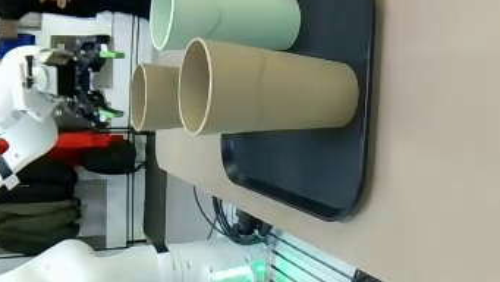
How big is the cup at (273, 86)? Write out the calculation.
Real span ≈ 17.1 cm
Endpoints: (179, 86), (358, 86)
Span in the image = 358 − 179 = 179 px
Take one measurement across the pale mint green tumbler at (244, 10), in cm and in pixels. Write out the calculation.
Real span ≈ 17.2 cm
Endpoints: (151, 10), (299, 10)
Span in the image = 299 − 151 = 148 px
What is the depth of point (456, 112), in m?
0.39
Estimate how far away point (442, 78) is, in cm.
40.5
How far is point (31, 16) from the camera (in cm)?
387.5
